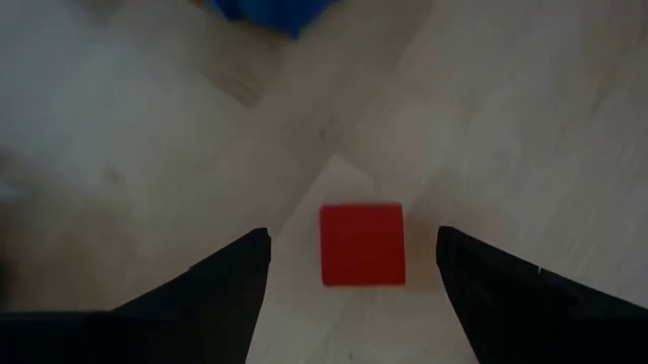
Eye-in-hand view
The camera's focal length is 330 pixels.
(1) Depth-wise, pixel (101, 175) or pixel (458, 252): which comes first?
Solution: pixel (458, 252)
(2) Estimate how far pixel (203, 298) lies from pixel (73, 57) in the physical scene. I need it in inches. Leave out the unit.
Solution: 6.5
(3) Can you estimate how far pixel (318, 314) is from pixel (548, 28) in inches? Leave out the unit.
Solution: 6.6
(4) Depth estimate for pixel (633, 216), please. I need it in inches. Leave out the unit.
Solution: 5.6
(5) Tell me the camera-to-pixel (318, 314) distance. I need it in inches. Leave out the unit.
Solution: 5.7
